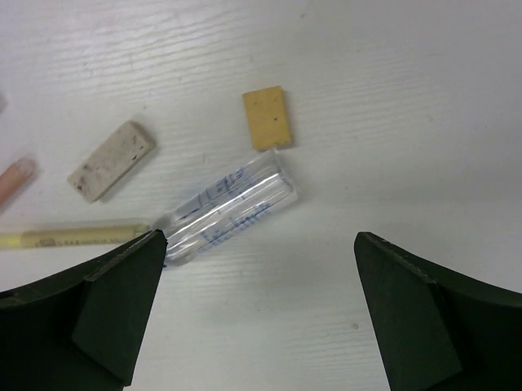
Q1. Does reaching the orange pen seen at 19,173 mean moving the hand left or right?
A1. left

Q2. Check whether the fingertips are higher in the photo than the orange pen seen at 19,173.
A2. no

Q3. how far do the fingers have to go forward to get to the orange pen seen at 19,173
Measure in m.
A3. approx. 0.055 m

